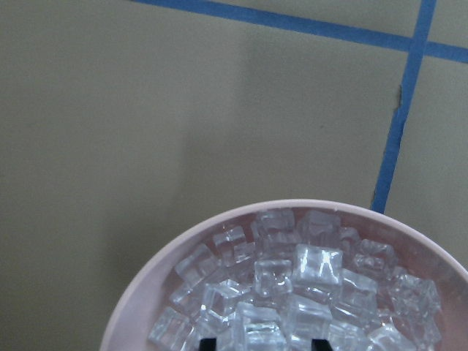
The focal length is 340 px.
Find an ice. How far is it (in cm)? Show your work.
Position in the image: (273, 273)
Edge pixels: (273, 259), (273, 295)
Size in the image = 295 - 259 = 36 px
Actual size ≈ 2.2 cm
Distance from the camera = focal length × actual size / size in the image = 340 × 2.2 / 36 = 20.8 cm
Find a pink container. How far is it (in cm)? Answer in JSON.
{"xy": [426, 259], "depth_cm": 17.1}
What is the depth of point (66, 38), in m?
0.257
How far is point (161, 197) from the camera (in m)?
0.260
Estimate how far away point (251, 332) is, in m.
0.199
